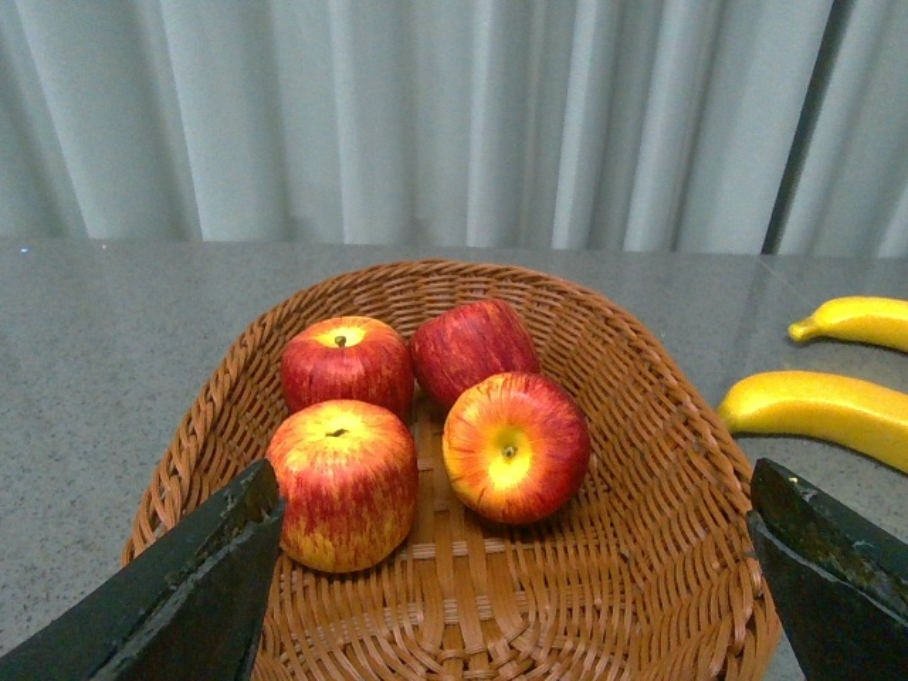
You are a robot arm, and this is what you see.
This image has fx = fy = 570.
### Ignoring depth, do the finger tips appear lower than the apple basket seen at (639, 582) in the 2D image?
No

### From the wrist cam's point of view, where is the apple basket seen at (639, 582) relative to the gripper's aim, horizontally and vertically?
Right 7.2 cm, down 14.0 cm

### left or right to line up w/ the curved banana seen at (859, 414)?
Right

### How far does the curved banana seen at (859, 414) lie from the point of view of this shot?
Roughly 33.1 cm

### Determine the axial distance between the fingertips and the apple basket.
Roughly 8.4 cm

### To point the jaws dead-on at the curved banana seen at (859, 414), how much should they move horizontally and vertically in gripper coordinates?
Right 23.1 cm, down 13.0 cm

